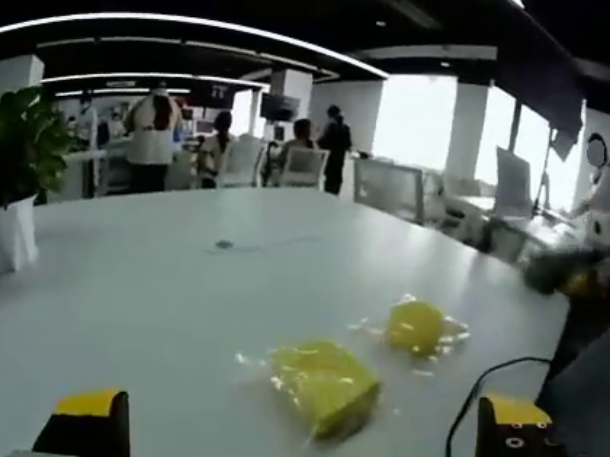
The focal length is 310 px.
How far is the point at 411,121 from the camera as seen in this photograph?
444.5 cm

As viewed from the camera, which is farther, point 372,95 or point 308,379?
point 372,95

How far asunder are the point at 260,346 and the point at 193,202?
64.1 cm

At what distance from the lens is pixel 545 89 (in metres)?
0.71

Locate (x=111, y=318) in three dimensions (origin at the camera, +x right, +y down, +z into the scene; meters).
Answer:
(-0.242, 0.107, 0.316)

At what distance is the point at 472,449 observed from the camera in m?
0.20

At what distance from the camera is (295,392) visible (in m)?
0.23

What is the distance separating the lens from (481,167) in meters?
3.71

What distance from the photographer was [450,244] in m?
0.84

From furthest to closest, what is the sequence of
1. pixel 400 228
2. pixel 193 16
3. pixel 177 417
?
pixel 193 16 > pixel 400 228 > pixel 177 417

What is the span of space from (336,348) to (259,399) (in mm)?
91

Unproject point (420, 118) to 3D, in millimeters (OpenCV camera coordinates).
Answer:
(1774, -1733, 4326)

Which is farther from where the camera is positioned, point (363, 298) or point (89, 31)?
point (89, 31)

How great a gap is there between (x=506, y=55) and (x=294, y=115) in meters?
3.00

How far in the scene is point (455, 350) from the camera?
1.187 feet

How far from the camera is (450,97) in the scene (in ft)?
12.86

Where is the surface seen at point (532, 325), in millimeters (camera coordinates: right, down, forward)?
(423, 171, 435)

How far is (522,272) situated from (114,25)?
5.76m

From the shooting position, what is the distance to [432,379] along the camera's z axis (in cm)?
30.4

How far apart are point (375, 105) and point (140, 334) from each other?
5284mm

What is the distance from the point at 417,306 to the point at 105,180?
10.772 ft

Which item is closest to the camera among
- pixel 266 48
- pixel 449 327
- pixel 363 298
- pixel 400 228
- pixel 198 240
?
pixel 449 327

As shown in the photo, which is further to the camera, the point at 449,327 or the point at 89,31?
the point at 89,31
